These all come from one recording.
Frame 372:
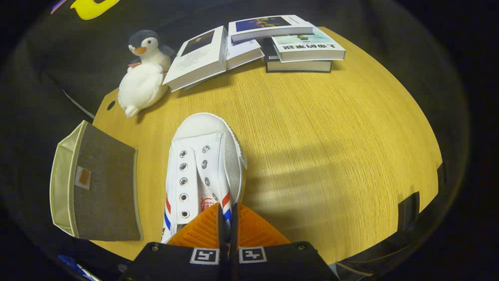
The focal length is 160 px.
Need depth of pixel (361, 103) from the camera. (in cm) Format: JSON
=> {"result_cm": 28.7}
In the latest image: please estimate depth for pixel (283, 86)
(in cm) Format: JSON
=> {"result_cm": 34.5}
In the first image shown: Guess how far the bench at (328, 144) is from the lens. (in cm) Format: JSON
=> {"result_cm": 27.1}
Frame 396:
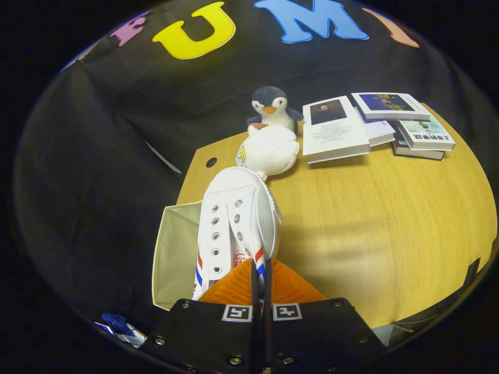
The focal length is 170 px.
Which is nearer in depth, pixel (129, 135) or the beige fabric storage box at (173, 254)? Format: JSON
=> {"result": "beige fabric storage box at (173, 254)"}
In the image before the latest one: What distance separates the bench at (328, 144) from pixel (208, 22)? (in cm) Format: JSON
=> {"result_cm": 66.2}
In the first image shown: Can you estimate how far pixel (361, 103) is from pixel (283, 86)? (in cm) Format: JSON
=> {"result_cm": 18.4}
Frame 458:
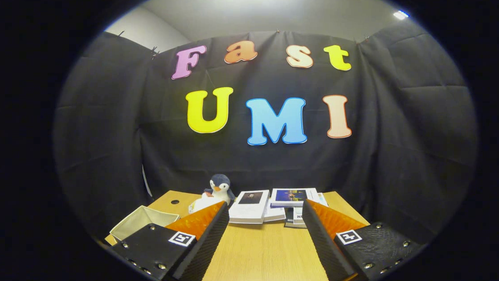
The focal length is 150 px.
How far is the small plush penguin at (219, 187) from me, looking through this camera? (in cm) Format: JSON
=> {"result_cm": 68.4}
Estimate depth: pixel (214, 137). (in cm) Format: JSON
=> {"result_cm": 92.1}
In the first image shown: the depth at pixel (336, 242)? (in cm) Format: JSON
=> {"result_cm": 19.2}
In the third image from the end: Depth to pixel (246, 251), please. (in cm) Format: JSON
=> {"result_cm": 6.7}
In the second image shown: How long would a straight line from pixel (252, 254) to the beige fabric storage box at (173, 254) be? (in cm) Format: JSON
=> {"result_cm": 29.9}
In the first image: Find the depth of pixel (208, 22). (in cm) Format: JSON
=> {"result_cm": 48.1}
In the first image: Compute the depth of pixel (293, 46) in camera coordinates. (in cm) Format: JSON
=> {"result_cm": 31.4}
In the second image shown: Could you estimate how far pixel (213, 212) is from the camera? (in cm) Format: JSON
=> {"result_cm": 16.8}
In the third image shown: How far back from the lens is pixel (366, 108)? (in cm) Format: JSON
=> {"result_cm": 71.8}
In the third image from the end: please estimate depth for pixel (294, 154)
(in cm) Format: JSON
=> {"result_cm": 27.7}
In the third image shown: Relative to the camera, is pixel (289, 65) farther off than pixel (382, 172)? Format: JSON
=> {"result": true}
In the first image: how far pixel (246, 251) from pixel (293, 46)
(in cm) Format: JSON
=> {"result_cm": 41.3}
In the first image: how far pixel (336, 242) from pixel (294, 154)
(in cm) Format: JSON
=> {"result_cm": 19.9}
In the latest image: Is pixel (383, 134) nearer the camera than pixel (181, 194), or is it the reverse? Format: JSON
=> {"result": "pixel (383, 134)"}
